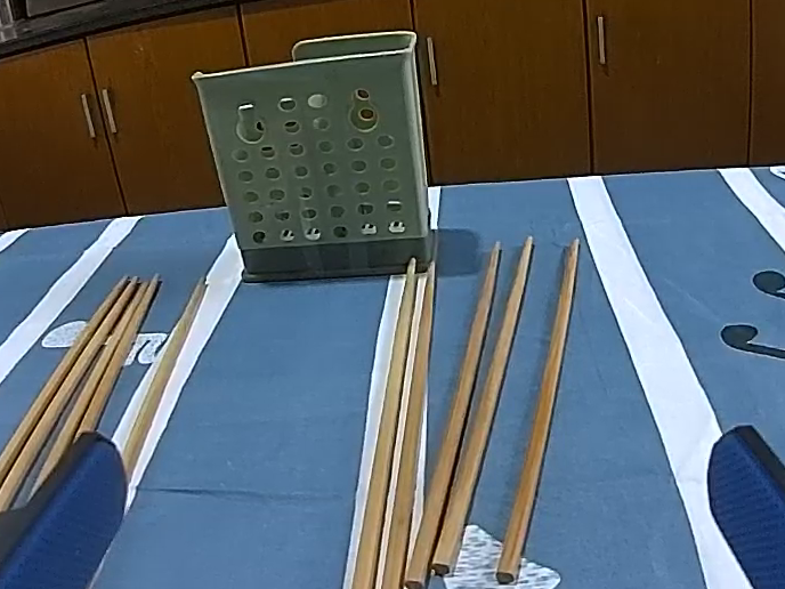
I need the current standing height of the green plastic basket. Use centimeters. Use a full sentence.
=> The green plastic basket rises 14.1cm from the table.
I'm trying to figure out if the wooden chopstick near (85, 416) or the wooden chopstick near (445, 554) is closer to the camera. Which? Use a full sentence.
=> Of the wooden chopstick near (85, 416) and the wooden chopstick near (445, 554), the one in front from the camera's view is the wooden chopstick near (445, 554).
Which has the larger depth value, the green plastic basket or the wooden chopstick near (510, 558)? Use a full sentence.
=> Comparing the wooden chopstick near (510, 558) and the green plastic basket, the more distant object is the green plastic basket.
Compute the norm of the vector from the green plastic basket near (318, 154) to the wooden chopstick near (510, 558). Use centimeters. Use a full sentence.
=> Between the green plastic basket near (318, 154) and the wooden chopstick near (510, 558), the distance is 26.6cm.
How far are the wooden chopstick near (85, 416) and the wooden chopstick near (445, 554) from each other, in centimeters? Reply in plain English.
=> Straight-line distance, the wooden chopstick near (85, 416) to the wooden chopstick near (445, 554): 21.3cm.
